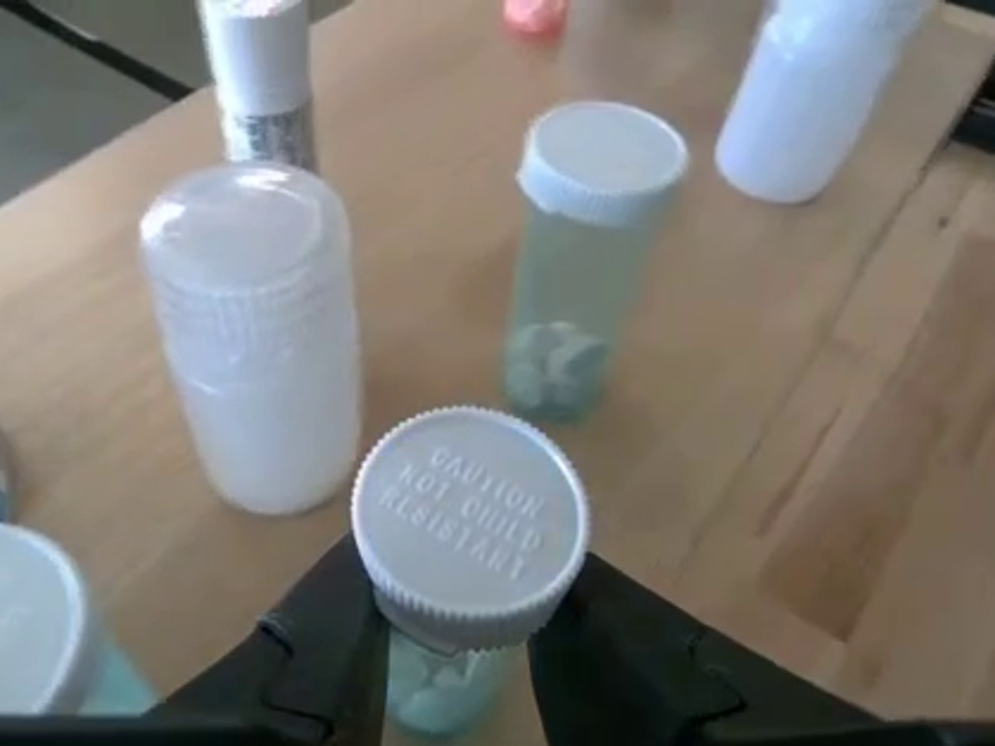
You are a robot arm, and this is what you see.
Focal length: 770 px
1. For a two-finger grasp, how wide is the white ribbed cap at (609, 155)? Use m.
~0.025 m
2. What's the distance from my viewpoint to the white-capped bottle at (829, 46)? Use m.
~0.184 m
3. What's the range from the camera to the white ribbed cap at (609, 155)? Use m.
~0.126 m
